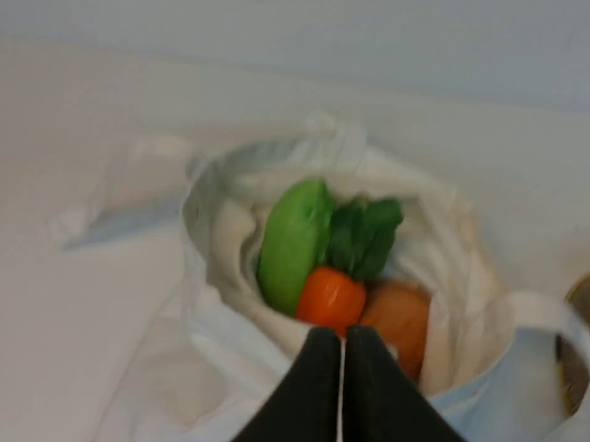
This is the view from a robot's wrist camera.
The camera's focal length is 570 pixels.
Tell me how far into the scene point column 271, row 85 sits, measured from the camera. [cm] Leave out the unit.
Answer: 53.3
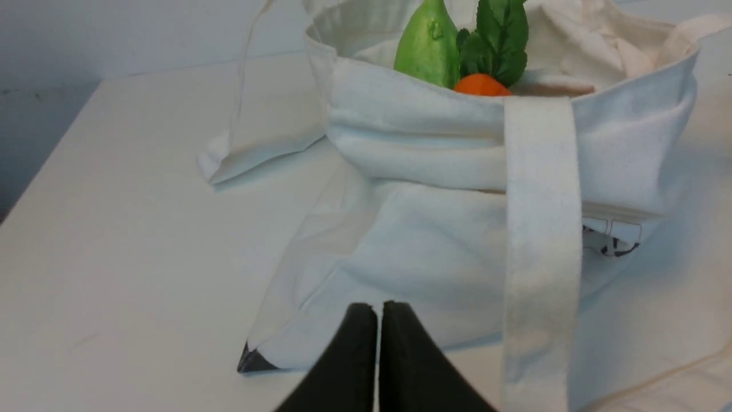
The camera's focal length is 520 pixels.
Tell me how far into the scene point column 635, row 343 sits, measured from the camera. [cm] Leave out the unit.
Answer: 24.5
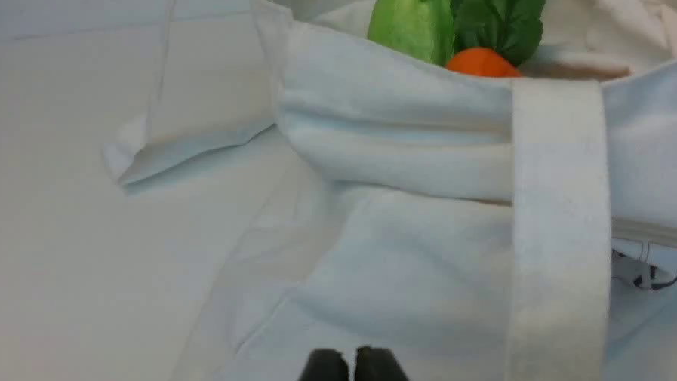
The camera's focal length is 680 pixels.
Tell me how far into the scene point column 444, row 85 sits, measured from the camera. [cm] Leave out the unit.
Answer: 20.9
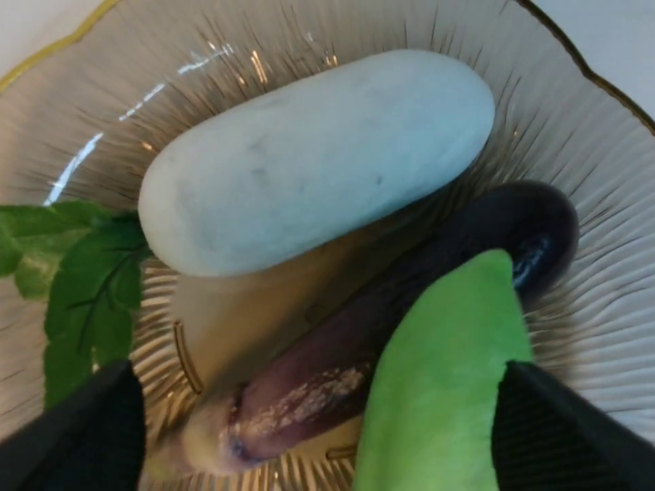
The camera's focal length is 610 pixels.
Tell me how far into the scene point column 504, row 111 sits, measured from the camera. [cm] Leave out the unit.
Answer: 26.4
